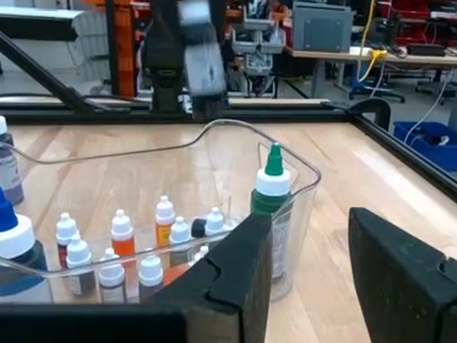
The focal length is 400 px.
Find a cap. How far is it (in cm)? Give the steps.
Position in the image: (121, 232)
Endpoints: (122, 210), (122, 240)
Size in pixels = 240 - 210 = 30 px
Physical size ≈ 2.6 cm
Distance = focal length · physical size / size in pixels = 400 · 2.6 / 30 = 34.7 cm
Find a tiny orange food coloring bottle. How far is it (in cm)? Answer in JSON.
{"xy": [166, 213], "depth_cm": 36.9}
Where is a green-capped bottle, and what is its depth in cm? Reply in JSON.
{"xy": [272, 188], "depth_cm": 31.4}
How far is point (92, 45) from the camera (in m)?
2.76
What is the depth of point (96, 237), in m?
0.39
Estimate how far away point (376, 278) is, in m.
0.09
